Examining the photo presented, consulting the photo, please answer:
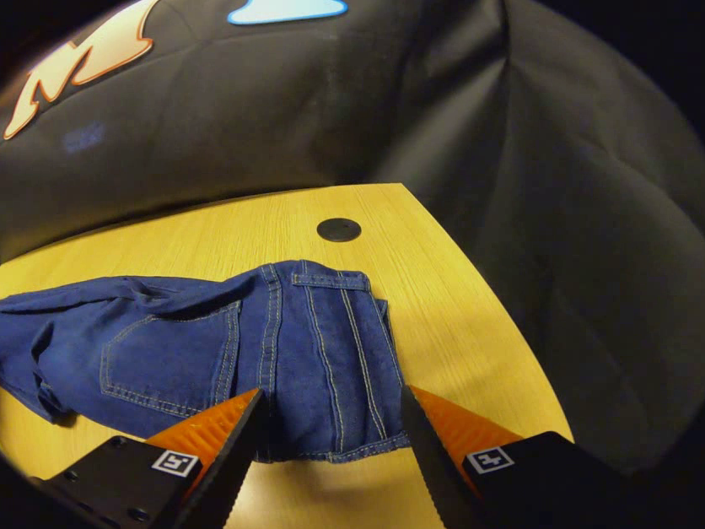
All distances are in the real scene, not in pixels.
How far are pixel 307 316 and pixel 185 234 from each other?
0.277m

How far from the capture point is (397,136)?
0.437m

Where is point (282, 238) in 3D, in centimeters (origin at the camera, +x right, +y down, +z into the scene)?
(-9.0, -3.9, 34.1)

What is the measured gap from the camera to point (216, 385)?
0.152m

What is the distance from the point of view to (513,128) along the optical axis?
0.461 m

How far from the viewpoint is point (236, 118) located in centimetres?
32.6

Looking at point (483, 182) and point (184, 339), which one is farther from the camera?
point (483, 182)

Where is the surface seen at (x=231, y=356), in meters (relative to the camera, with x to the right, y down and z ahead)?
(-0.089, 0.076, 0.175)

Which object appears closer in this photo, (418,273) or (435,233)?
(418,273)

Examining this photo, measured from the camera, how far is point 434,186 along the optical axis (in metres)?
0.539

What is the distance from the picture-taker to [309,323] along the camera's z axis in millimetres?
193

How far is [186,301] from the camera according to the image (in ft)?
0.664

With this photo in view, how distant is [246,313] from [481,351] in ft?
0.694

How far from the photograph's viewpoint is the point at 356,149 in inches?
17.01

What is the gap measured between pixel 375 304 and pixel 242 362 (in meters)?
0.121

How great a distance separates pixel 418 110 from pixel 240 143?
0.315 meters

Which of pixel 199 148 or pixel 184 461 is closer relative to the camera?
pixel 184 461
